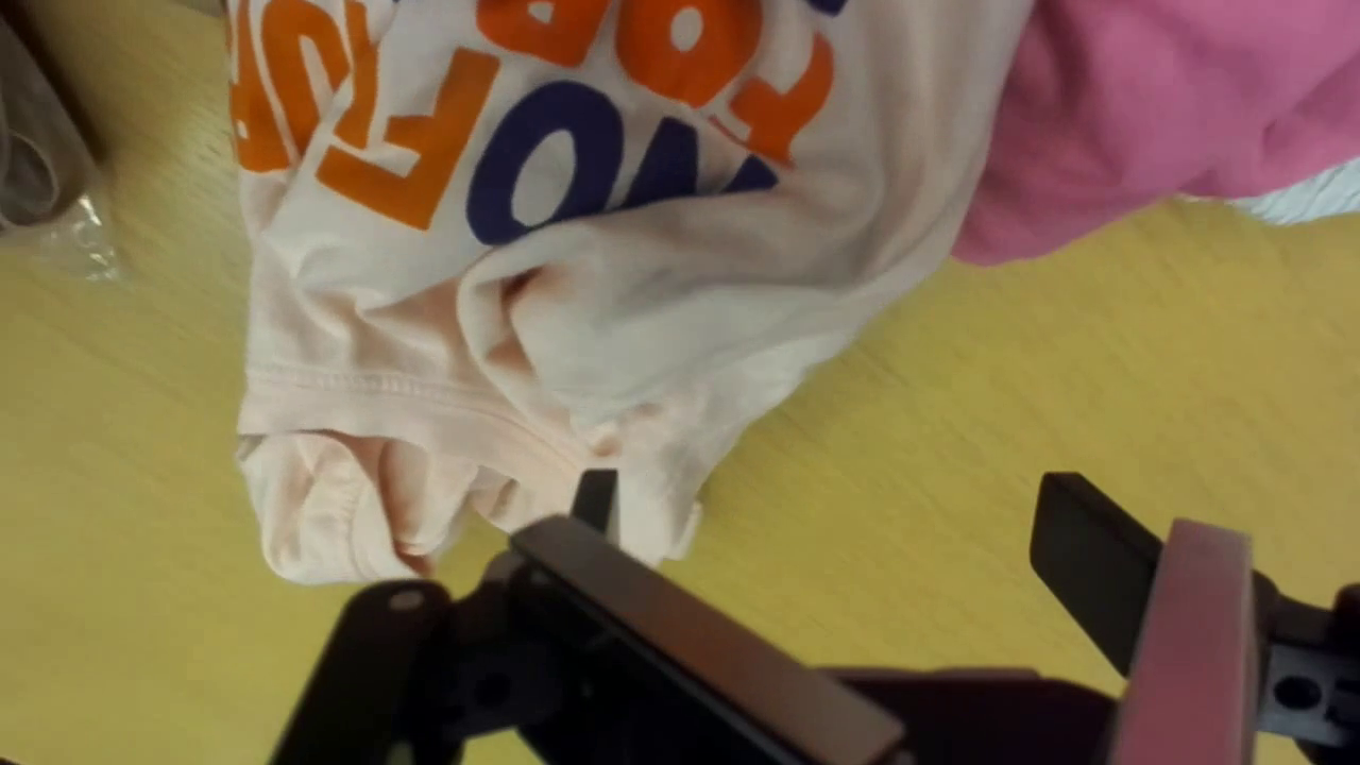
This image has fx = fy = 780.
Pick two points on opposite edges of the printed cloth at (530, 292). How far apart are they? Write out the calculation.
True span ~ 16.2 cm
Endpoints: (250, 292), (905, 292)
Apparent span = 905 - 250 = 655 px
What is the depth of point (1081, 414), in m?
0.262
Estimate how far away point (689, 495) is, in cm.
23.0
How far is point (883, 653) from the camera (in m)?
0.338
